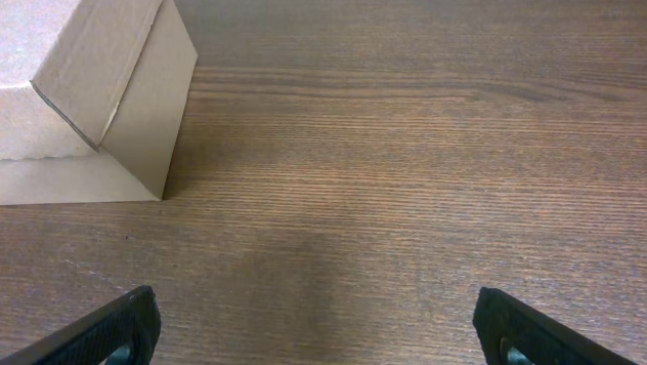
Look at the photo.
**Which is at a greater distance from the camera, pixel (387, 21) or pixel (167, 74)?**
Pixel (387, 21), by depth.

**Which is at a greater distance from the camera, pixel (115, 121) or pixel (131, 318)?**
Pixel (115, 121), by depth.

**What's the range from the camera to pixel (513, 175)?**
Maybe 0.208 m.

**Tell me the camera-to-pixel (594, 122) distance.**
Its depth is about 0.225 m.

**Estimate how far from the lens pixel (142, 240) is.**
0.196 m.

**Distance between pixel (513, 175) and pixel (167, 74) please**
Looks like 0.234 m.

